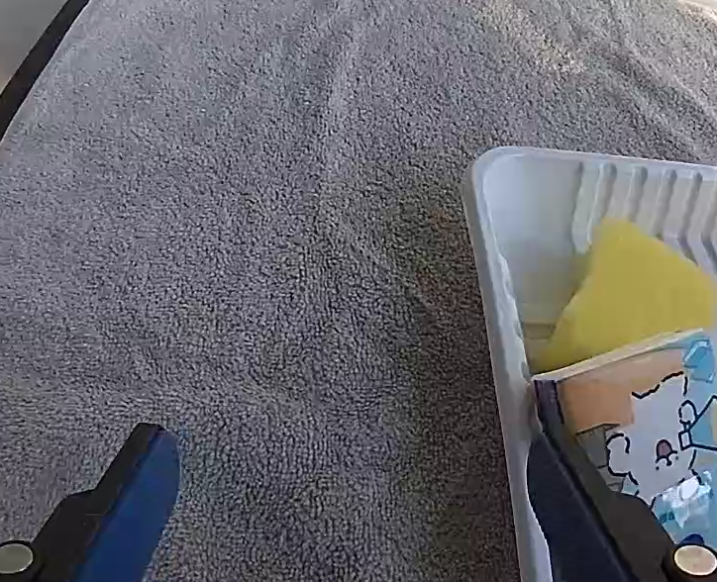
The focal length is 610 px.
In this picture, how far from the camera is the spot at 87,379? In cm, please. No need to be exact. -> 20 cm
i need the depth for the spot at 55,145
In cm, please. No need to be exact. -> 26 cm
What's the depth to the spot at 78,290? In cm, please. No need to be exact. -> 22 cm
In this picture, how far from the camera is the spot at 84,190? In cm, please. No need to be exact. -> 25 cm
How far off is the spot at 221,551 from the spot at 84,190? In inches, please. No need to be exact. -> 6 in
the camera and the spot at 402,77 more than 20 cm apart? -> yes
